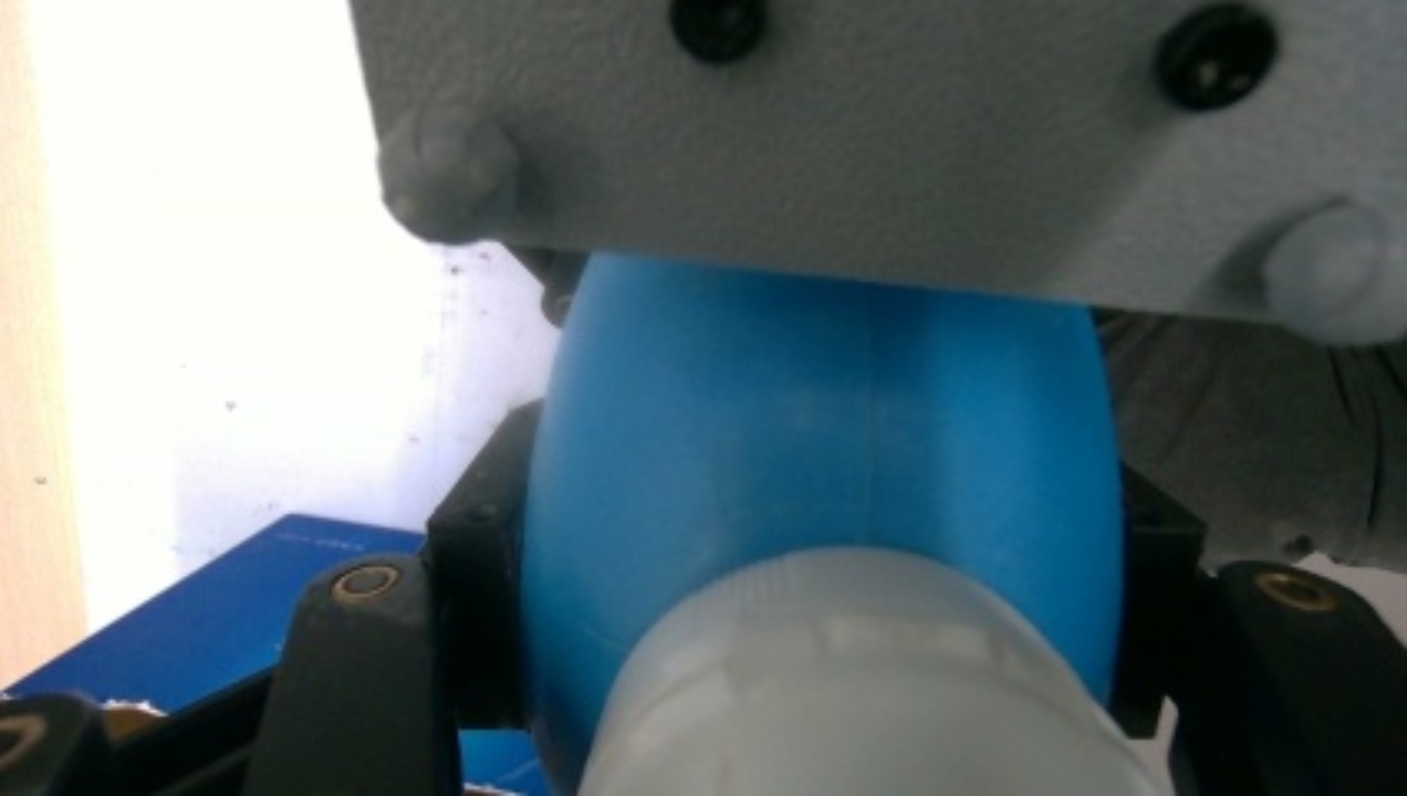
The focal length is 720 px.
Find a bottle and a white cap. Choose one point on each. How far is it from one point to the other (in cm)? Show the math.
Bottle: at (814, 432), depth ~ 6.4 cm
White cap: at (864, 681), depth ~ 4.7 cm
Offset across the image ~ 1.6 cm
Depth offset = 6.4 - 4.7 = 1.7 cm
Total distance = sqrt(offset across the image**2 + depth offset**2) = sqrt(1.6**2 + 1.7**2) = 2.3 cm
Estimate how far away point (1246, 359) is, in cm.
44.6
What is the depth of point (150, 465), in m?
0.40
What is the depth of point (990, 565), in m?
0.06
